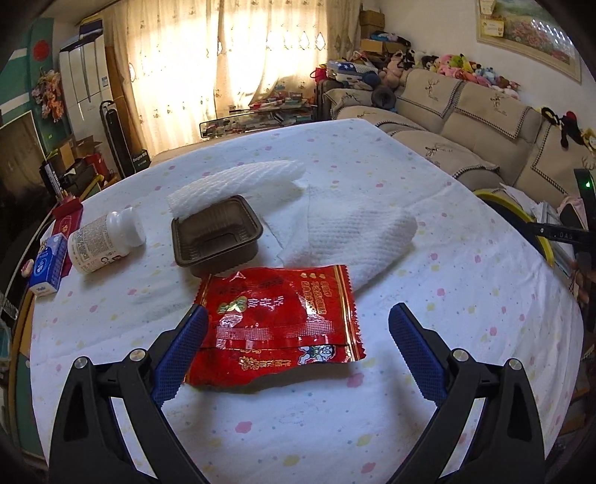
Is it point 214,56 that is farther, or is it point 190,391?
point 214,56

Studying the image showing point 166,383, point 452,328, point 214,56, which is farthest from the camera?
point 214,56

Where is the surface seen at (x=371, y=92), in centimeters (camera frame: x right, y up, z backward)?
(72.1, 145.9, -174.2)

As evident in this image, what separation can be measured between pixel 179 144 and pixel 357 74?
6.864 ft

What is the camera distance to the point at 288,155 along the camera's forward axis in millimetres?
312

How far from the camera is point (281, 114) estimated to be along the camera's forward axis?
7.083 ft

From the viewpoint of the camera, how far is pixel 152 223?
22.1 centimetres

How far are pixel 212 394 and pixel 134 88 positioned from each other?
2913 millimetres

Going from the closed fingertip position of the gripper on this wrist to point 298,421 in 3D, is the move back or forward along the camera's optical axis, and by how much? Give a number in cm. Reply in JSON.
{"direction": "back", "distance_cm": 3.2}

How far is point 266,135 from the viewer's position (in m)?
0.333

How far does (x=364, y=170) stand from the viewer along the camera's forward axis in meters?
0.286

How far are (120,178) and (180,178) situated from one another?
2209mm

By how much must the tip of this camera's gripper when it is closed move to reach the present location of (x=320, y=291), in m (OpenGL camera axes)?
(0.015, 0.008, -0.002)

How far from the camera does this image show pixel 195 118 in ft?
7.025

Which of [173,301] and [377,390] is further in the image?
[173,301]

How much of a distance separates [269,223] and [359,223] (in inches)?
3.33

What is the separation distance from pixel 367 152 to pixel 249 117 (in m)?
2.265

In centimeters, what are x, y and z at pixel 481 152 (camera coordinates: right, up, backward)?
(123.0, 61.9, -105.4)

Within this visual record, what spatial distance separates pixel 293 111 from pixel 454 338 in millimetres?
2553

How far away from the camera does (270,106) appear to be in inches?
84.32

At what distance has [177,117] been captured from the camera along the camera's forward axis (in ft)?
6.729

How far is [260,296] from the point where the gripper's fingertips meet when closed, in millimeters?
22

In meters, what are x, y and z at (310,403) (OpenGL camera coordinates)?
(0.008, -0.089, -0.106)

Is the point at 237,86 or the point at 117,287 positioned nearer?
the point at 117,287

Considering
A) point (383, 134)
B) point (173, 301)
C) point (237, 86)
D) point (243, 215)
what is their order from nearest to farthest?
point (173, 301), point (243, 215), point (383, 134), point (237, 86)

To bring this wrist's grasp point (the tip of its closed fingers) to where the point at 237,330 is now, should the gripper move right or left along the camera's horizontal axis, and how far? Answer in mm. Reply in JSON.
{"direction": "left", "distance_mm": 32}

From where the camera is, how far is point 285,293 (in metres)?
0.134
